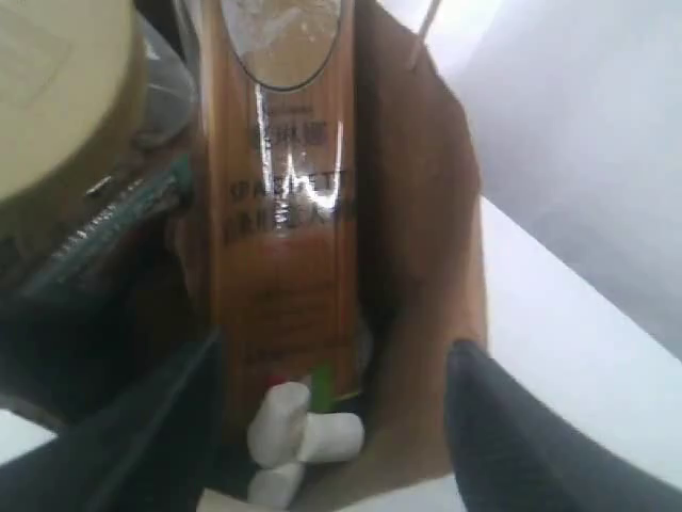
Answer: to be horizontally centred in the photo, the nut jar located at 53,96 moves right.
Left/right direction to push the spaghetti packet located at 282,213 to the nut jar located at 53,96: left.
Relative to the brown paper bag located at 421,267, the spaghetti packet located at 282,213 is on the left in the image.
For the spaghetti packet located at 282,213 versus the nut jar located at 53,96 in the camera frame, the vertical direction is down.
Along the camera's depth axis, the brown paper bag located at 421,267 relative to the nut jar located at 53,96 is farther.
